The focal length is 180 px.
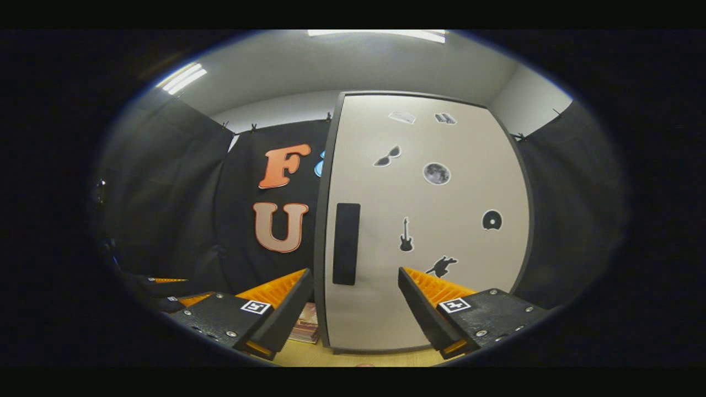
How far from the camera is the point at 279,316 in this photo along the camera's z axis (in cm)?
6.8

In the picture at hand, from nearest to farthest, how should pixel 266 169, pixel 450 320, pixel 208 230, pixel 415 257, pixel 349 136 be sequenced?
pixel 450 320 → pixel 415 257 → pixel 349 136 → pixel 208 230 → pixel 266 169

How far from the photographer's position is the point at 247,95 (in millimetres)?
1184

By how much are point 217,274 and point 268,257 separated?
0.310 meters

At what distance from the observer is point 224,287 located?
588mm

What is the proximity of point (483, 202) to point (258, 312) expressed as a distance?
1.045 ft

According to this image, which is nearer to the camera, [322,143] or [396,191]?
[396,191]

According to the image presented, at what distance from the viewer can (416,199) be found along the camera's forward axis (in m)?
0.246

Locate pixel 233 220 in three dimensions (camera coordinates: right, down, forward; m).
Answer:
(-0.653, 0.110, 0.777)

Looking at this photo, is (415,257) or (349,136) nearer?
(415,257)

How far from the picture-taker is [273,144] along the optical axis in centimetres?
88.5

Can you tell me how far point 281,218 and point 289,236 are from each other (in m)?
0.113

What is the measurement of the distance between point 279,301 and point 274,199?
0.823 metres

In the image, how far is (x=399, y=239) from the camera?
0.234 m

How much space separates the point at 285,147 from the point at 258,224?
49.4 cm

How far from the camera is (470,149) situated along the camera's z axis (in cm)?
25.7

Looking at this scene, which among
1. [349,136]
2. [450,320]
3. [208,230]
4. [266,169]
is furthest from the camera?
[266,169]

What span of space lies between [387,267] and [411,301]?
123 millimetres

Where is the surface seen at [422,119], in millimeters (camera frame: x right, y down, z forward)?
(133, -184, 286)

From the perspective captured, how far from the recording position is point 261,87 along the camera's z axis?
114.4 cm

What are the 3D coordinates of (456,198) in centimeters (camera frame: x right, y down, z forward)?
(16.0, -0.8, 23.9)

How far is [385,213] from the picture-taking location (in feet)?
0.809

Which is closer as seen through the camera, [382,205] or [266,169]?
[382,205]
